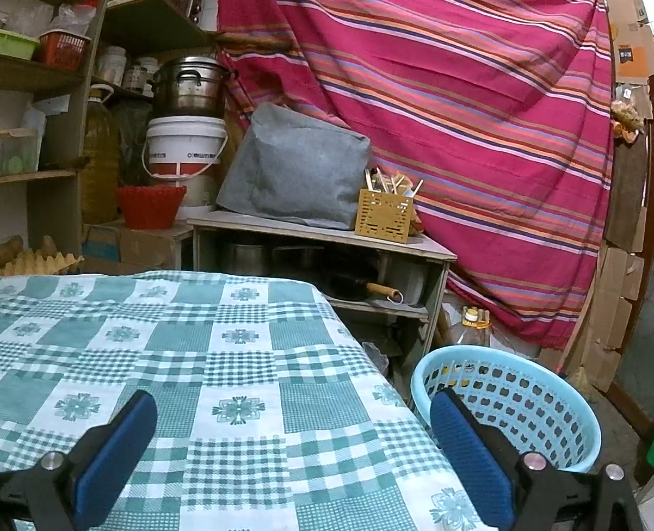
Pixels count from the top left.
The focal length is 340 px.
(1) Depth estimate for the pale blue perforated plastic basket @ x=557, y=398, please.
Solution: 35.4 centimeters
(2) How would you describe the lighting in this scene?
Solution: Bright and fairly even
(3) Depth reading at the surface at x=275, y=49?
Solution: 114.6 centimeters
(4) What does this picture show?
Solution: It shows a cluttered storage or kitchen area with a checked tablecloth in front, shelves of containers, a striped pink cloth hanging behind, and two gripper fingers at the lower edge.
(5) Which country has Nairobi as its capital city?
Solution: Nairobi is the capital of Kenya.
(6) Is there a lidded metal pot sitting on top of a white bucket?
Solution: Yes, a lidded metal pot is resting on top of a white bucket.
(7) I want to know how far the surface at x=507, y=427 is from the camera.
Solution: 40.9 centimeters
